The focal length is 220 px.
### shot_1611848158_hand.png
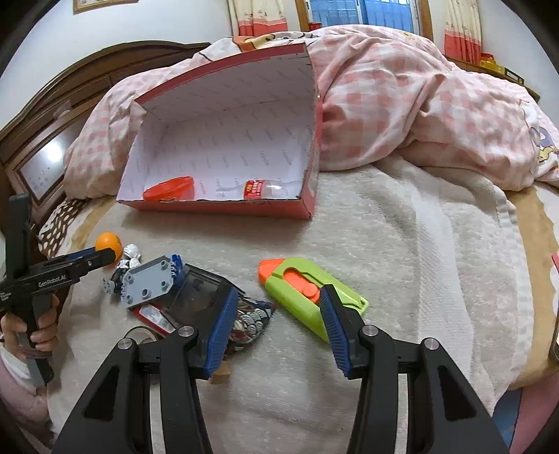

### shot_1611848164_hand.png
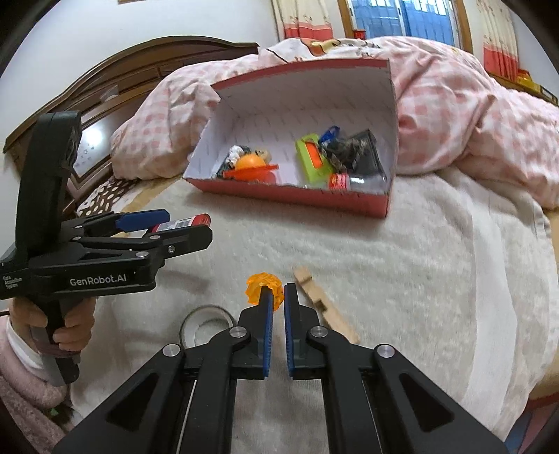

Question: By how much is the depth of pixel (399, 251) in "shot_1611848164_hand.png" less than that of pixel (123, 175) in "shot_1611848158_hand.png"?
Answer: 83 millimetres

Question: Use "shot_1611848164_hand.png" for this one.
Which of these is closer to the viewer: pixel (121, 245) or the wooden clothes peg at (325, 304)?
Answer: pixel (121, 245)

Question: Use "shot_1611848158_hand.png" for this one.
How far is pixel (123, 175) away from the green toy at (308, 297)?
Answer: around 314 millimetres

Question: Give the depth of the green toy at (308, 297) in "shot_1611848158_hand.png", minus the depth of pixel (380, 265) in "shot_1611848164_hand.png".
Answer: -27 millimetres

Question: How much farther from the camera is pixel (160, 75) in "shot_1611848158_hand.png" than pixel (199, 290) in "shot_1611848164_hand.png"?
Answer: 102 millimetres

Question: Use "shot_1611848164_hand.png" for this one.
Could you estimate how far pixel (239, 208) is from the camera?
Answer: around 273 millimetres

